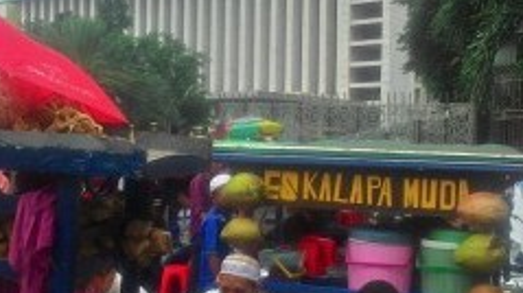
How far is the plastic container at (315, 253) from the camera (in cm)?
723.0
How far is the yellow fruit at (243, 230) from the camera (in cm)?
627.0
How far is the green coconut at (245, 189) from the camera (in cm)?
651.6
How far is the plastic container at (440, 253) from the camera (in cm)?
627.3
